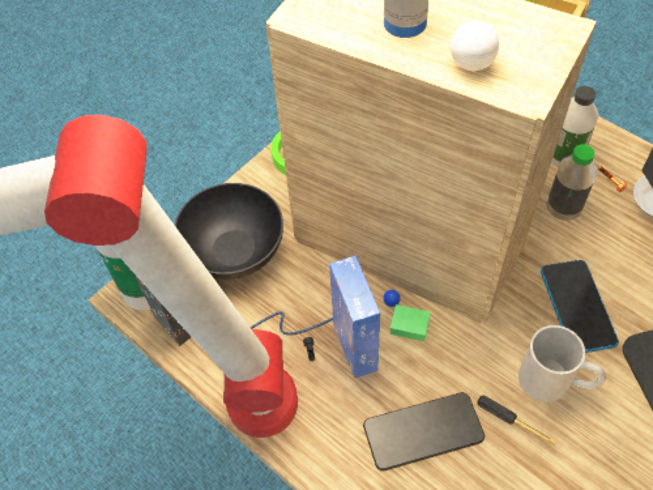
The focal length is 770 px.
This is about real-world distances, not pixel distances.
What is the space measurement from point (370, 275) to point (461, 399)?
9.44 inches

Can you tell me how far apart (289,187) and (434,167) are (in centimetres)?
27.7

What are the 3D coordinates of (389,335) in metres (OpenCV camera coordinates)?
(0.093, 0.133, 1.137)

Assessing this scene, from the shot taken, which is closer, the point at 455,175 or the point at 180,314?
the point at 180,314

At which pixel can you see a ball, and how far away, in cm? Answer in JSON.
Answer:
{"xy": [474, 46], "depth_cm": 77.6}

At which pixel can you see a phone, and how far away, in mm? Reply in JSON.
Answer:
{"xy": [423, 431], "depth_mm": 1047}

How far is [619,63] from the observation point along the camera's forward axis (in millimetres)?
2445

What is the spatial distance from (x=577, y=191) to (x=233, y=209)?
0.54m

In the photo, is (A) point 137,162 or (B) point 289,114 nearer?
(A) point 137,162

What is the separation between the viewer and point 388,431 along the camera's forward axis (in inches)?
41.29

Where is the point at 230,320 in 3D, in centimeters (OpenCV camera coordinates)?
(-10.6, 8.4, 85.0)

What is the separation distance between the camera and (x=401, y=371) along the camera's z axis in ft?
3.62

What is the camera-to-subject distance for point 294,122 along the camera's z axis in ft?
3.23

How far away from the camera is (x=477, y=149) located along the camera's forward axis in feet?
2.79

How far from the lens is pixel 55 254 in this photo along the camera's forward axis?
213.2cm

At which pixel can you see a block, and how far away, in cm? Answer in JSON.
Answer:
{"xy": [409, 323], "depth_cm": 112.4}

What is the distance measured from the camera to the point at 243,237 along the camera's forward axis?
1.24 m

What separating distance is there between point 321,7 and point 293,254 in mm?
448

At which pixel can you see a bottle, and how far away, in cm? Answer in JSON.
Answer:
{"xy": [576, 123], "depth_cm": 120.5}

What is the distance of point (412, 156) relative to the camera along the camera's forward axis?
3.011 feet
